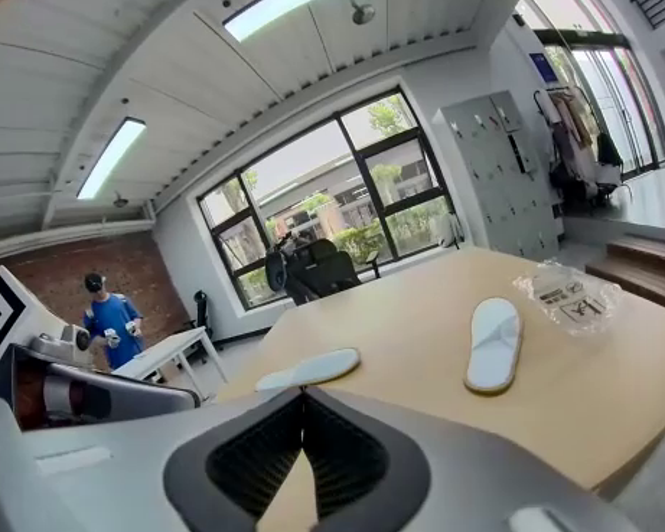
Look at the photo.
Q: Is the spot at x=313, y=242 more remote from the camera than the spot at x=312, y=215? Return a boolean.
A: False
Q: Say whether the spot at x=446, y=189 is located less than 6m from the camera that shot this. Return a boolean.
A: True
Q: Quick one: depth of the spot at x=270, y=110? Tell me briefly.
A: Maybe 2.35m.
Q: What's the distance to the spot at x=430, y=258 from the camera position? Answer in a sentence.
A: The spot at x=430, y=258 sits about 2.49m away.
